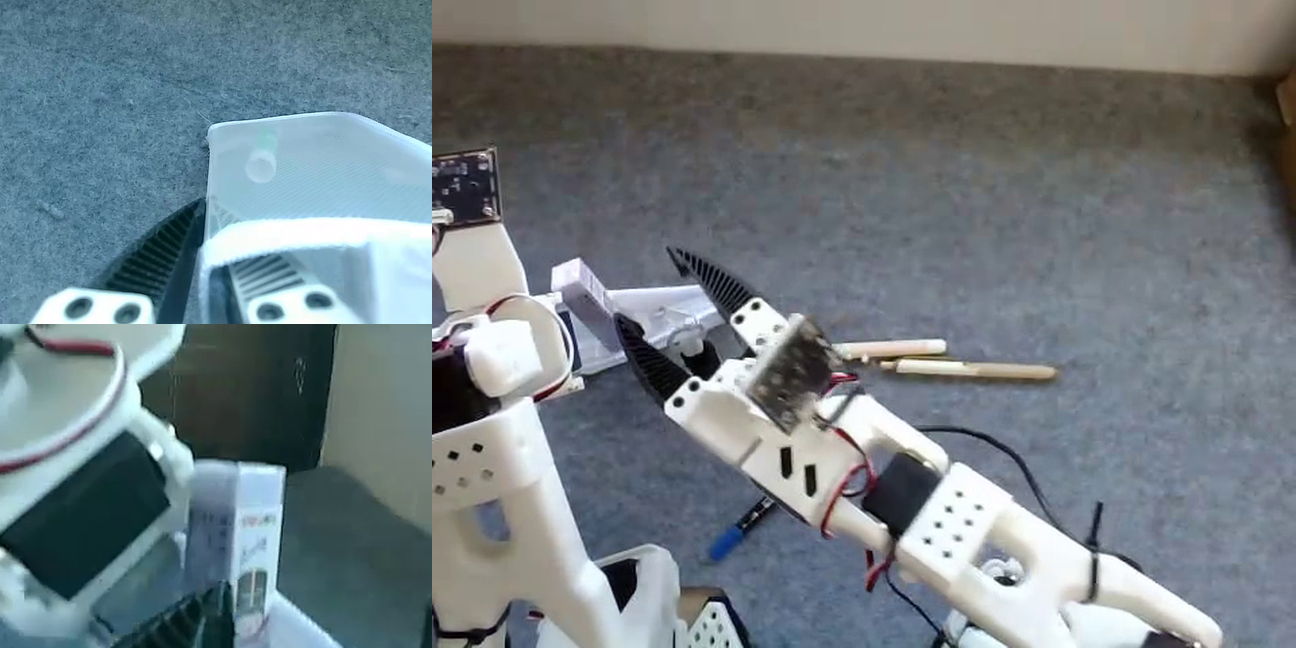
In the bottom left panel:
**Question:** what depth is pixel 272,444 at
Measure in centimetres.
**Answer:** 75.1 centimetres

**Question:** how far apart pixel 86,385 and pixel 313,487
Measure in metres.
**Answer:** 0.564 metres

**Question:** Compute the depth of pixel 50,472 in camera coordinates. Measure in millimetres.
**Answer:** 111 millimetres

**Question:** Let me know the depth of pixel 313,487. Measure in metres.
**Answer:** 0.664 metres

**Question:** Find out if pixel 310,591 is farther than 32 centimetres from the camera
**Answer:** Yes

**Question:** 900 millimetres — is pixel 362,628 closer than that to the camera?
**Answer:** Yes

